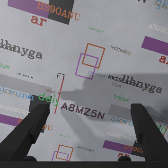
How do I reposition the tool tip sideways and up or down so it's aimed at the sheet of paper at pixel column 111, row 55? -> 15 mm to the right / 31 mm up
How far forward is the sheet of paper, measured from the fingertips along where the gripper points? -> 21 mm
